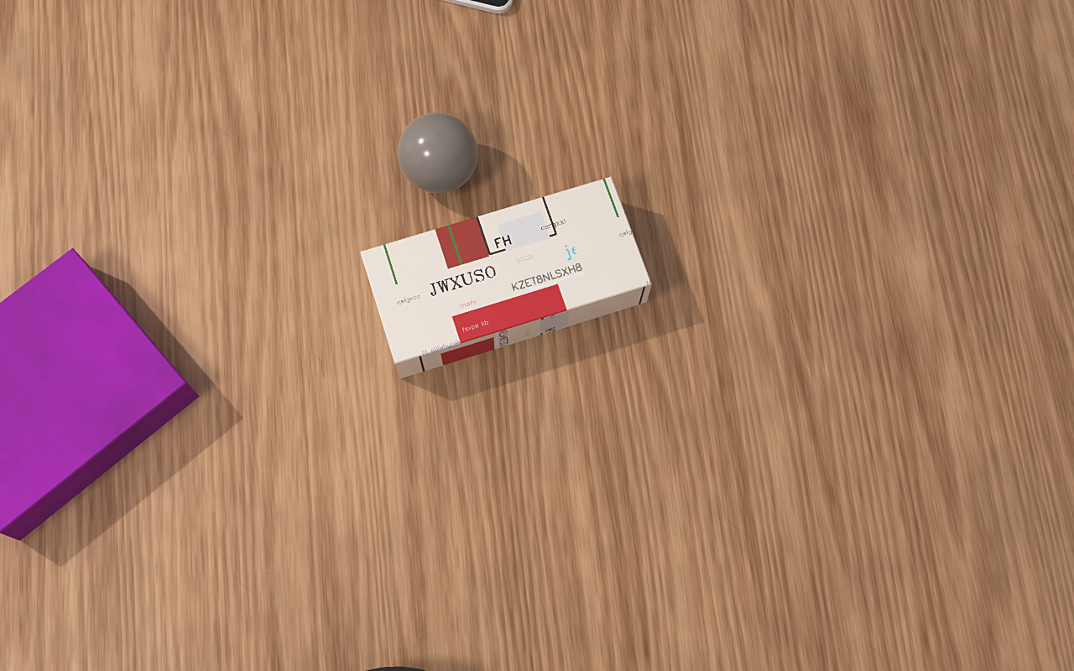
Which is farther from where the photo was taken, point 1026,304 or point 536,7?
point 536,7

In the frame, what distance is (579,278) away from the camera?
87.1 cm

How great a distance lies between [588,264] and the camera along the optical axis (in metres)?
0.874

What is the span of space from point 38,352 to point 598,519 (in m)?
0.388

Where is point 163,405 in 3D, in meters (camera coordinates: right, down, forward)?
(-0.247, 0.046, 0.850)

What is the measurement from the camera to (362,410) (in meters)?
0.883

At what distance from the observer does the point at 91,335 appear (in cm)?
85.7

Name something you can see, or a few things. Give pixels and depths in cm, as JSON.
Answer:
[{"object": "box", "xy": [506, 277], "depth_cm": 87.1}]

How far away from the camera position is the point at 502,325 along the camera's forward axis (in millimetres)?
860

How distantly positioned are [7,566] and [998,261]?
713 millimetres

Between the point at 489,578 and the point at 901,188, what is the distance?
40.8 cm

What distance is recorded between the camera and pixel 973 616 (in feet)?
2.778

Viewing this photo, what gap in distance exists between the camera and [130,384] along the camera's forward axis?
33.37 inches

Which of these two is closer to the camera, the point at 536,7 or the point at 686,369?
the point at 686,369

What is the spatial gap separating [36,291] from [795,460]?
20.68 inches

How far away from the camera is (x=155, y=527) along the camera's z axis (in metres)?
0.857

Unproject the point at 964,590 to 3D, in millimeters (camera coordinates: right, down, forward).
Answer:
(283, 168, 852)
